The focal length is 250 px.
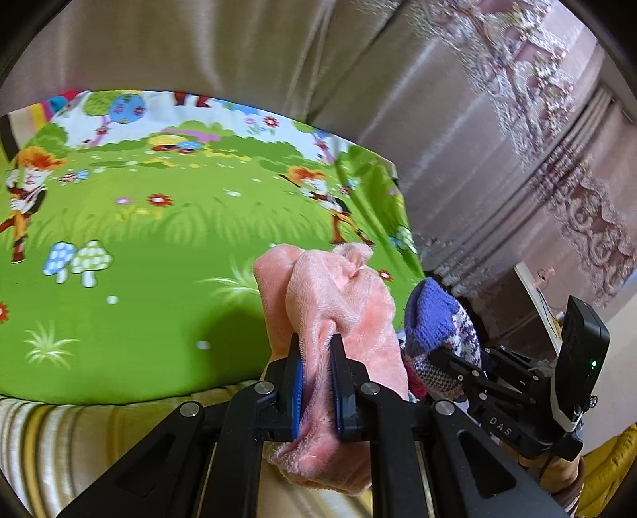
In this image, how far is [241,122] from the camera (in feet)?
1.732

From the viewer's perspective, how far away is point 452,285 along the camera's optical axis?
172.3 cm

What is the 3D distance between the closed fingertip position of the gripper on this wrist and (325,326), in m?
0.022

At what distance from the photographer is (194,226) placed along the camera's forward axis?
30.1 centimetres

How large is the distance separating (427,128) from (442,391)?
0.737 meters

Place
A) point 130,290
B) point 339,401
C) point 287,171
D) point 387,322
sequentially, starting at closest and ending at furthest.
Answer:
point 339,401, point 387,322, point 130,290, point 287,171

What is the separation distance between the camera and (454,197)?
87.5cm

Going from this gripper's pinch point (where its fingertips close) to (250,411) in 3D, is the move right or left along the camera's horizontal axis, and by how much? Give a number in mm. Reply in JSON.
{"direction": "left", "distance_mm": 20}

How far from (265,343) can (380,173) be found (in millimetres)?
470

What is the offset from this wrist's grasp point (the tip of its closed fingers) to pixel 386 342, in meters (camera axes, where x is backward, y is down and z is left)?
(-0.003, 0.004, -0.042)

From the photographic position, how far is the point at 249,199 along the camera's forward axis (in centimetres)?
38.9

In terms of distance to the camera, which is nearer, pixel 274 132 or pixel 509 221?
pixel 274 132

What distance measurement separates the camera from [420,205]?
90.3 cm

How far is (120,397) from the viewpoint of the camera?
148mm

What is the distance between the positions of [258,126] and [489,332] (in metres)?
2.139

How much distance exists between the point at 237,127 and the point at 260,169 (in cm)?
18.6

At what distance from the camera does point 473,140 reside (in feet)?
2.083

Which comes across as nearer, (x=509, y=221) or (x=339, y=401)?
(x=339, y=401)

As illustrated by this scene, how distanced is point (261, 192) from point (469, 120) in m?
0.717

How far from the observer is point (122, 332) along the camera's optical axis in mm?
182

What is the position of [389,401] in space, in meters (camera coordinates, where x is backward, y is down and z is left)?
(-0.070, 0.041, -0.025)

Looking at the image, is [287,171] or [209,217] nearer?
[209,217]

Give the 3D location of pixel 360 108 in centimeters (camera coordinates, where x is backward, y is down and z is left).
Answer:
(-57.8, -48.0, -13.4)

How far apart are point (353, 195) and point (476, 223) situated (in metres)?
1.229

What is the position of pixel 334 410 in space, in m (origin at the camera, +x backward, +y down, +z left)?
(-0.084, 0.052, -0.008)

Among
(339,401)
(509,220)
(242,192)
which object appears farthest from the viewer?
(509,220)

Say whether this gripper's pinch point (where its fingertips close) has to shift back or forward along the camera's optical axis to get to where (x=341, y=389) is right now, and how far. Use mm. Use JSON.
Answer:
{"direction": "back", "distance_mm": 50}
